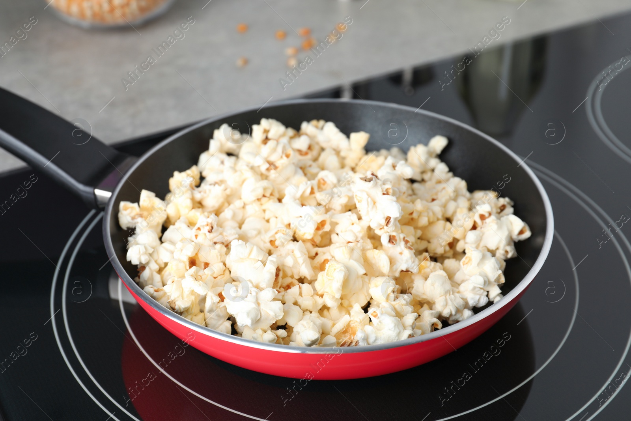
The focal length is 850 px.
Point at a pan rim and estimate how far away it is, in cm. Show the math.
Location: (327, 351)
Edge pixels: (106, 250), (551, 240)
Apparent size = √((551 − 106)² + (250 − 240)²) = 445 px
True size ≈ 24.0 cm
Depth = focal length × true size / apparent size = 850 × 24.0 / 445 = 45.8 cm
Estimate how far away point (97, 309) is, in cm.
54.5
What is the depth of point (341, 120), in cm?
62.9
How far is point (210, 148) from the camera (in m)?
0.60
